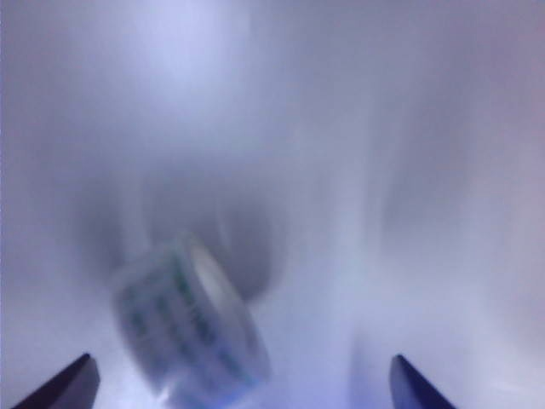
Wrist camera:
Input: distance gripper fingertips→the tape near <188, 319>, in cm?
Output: 1.7 centimetres
